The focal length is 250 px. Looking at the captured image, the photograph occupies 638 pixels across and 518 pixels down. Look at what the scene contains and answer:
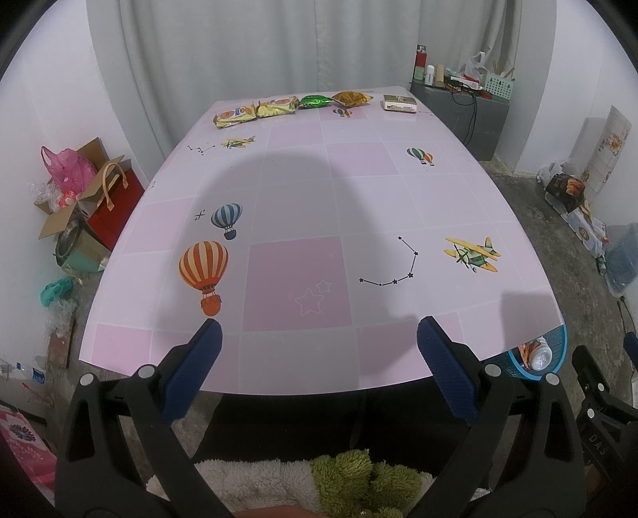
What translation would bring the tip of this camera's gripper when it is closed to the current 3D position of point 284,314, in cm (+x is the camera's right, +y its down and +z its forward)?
(-3.0, 1.8, 7.5)

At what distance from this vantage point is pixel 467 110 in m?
0.873

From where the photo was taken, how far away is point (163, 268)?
241mm

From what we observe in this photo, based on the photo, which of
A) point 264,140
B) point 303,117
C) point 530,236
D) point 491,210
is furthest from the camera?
point 530,236

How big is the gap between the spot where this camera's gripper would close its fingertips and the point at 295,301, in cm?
8.6

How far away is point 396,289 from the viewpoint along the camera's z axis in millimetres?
214

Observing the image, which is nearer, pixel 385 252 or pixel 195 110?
pixel 385 252

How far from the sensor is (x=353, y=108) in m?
0.473

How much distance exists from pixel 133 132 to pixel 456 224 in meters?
1.303

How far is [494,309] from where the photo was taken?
18.9 centimetres

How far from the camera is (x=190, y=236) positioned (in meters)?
0.268

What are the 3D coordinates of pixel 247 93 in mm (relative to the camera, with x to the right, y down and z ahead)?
(-340, -749, 933)

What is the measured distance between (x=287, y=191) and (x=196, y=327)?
0.195 metres

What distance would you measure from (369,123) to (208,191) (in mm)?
319

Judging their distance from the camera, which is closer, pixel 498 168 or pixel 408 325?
pixel 408 325

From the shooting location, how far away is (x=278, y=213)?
280 mm

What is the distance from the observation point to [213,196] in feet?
1.012

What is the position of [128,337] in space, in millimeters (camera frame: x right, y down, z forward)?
(-203, 88, 190)

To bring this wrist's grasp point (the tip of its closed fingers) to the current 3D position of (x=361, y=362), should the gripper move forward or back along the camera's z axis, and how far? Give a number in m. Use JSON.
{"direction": "forward", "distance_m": 0.047}

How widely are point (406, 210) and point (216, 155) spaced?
1.075 ft

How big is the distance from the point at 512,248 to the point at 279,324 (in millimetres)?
275

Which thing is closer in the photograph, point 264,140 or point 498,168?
point 264,140

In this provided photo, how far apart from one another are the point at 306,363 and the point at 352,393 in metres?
0.044

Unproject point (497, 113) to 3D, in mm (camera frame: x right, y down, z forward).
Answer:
(931, -741, 877)

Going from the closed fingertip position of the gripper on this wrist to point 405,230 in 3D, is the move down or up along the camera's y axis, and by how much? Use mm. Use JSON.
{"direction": "up", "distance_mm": 60}

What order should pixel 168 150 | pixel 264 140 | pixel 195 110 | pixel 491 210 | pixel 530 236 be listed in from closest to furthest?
pixel 491 210, pixel 264 140, pixel 530 236, pixel 195 110, pixel 168 150

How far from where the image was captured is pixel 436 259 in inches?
9.01
